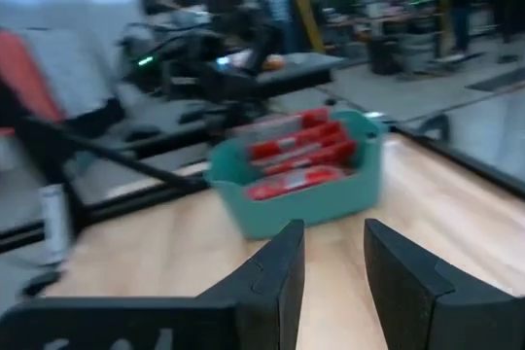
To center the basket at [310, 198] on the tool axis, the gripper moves 7mm left and 137mm down.
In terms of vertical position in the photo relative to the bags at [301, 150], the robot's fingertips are further down.
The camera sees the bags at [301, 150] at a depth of 529mm.
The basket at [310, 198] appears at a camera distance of 464mm.
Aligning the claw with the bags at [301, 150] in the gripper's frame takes 21mm left and 88mm down.
